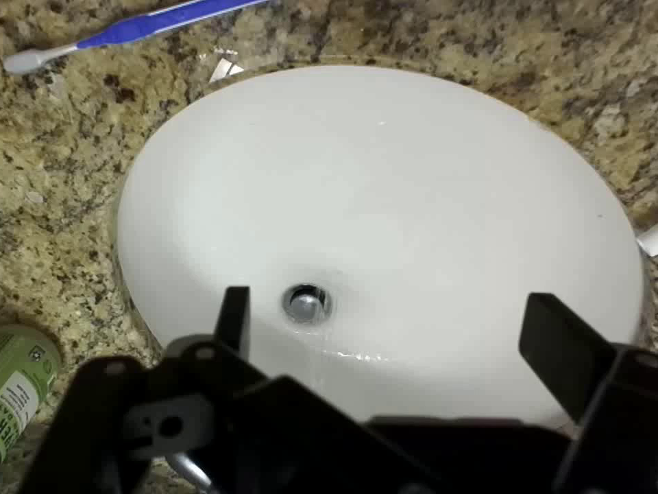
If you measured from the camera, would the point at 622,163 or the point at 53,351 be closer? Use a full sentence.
In this photo, of the point at 622,163 and the point at 53,351, the one closer to the camera is the point at 622,163.
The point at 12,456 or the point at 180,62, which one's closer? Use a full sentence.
The point at 180,62 and the point at 12,456 differ in depth, and the closer of them is the point at 180,62.
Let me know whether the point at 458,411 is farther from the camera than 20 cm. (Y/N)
Y.
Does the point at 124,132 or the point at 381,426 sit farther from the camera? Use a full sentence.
In terms of distance to the camera, between the point at 124,132 and the point at 381,426 the larger belongs to the point at 124,132.
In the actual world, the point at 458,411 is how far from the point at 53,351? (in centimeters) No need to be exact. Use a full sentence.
The 3D distance between the point at 458,411 and the point at 53,351 comes to 36 cm.
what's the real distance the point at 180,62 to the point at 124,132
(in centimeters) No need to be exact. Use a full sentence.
The Euclidean distance from the point at 180,62 to the point at 124,132 measures 6 cm.
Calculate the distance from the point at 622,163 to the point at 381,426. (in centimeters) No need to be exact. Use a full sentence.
The 3D distance between the point at 622,163 and the point at 381,426 comes to 30 cm.
